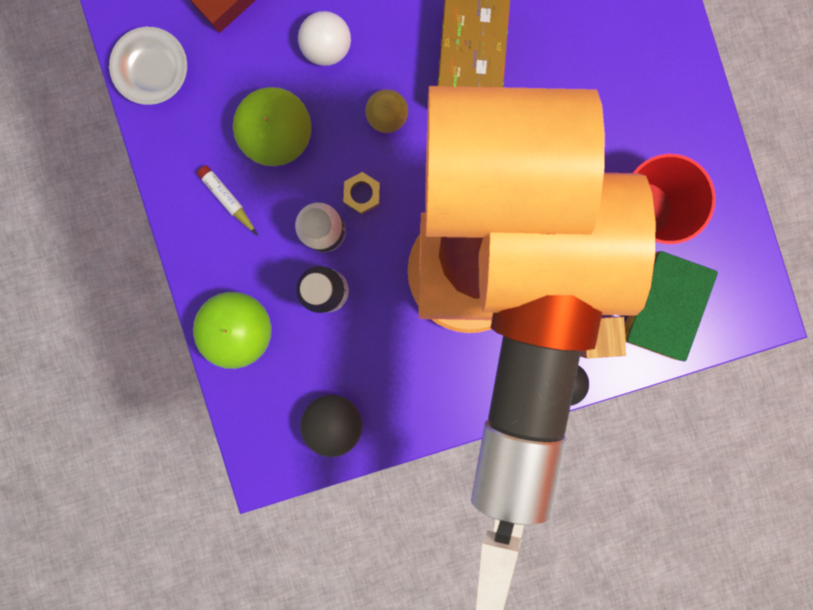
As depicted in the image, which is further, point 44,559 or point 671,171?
point 44,559

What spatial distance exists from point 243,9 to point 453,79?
0.836 feet

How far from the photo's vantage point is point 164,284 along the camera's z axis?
202.6 centimetres

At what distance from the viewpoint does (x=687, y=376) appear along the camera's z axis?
6.648ft

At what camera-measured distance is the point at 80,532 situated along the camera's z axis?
79.79 inches

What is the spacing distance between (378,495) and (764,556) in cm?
81.3

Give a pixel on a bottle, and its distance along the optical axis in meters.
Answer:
(320, 227), 0.976 meters

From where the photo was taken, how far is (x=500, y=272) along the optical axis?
2.171 ft

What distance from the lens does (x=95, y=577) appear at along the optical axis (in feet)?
6.65

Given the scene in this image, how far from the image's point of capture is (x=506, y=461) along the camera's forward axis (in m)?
0.70

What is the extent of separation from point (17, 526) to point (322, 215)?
1389 mm

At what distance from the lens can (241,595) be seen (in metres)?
2.03

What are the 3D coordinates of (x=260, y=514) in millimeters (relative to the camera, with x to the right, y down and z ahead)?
(-303, 434, 2027)

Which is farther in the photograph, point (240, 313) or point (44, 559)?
point (44, 559)

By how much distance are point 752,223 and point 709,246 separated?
5.4 cm

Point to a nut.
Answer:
(356, 181)

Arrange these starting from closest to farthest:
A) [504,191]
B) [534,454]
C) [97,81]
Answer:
[504,191]
[534,454]
[97,81]

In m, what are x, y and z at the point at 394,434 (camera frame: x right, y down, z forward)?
(-0.014, 0.143, 1.083)

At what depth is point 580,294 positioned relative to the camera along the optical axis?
26.46 inches
